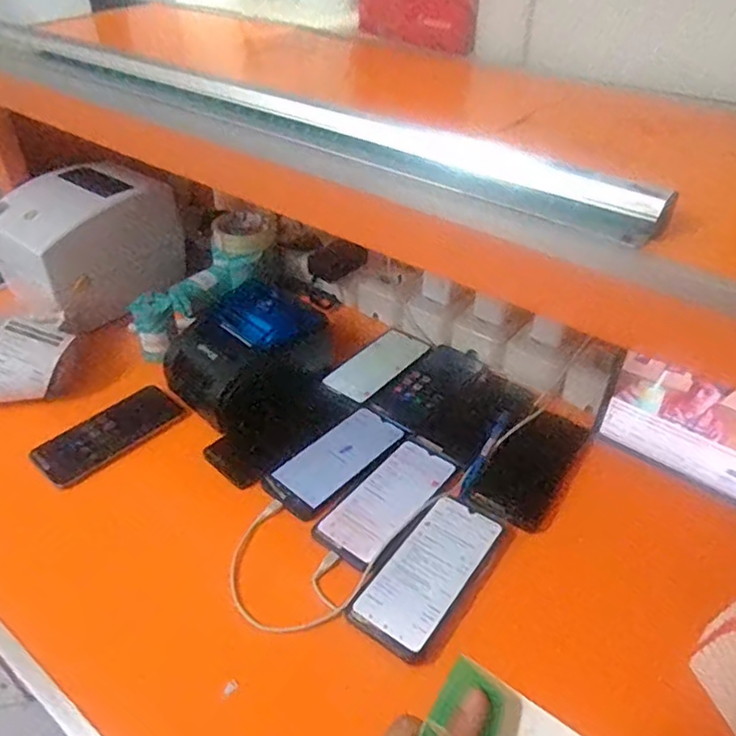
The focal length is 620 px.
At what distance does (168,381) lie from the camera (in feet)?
2.52

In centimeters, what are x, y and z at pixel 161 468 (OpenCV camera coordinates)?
(-23.1, 11.3, 69.2)

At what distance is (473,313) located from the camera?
81.0cm

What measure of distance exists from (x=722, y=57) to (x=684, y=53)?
0.118 feet

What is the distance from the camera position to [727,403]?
0.60 metres

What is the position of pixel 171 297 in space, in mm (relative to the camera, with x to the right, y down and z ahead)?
(-264, -95, 831)

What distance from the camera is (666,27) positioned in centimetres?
60.7

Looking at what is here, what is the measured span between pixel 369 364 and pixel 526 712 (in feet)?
1.81

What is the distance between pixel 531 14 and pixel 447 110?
147mm

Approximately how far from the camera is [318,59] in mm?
1099

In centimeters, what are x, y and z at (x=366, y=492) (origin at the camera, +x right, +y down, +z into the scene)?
(-0.1, 12.9, 64.2)

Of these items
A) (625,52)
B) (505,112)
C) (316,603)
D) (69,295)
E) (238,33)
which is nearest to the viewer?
(316,603)

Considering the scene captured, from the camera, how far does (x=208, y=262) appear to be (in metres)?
0.93

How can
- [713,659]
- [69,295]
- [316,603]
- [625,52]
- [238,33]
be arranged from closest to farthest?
[713,659] < [316,603] < [625,52] < [69,295] < [238,33]

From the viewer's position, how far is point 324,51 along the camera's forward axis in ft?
3.55

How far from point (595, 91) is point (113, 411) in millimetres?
667

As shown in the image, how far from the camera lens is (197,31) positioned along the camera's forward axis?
39.83 inches

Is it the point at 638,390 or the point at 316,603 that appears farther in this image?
the point at 638,390

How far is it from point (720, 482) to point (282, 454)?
1.518ft

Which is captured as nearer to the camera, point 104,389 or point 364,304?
point 104,389

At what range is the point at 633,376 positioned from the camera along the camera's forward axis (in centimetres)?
64.9

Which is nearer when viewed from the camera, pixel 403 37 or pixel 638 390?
pixel 638 390

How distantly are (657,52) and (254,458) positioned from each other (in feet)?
1.96
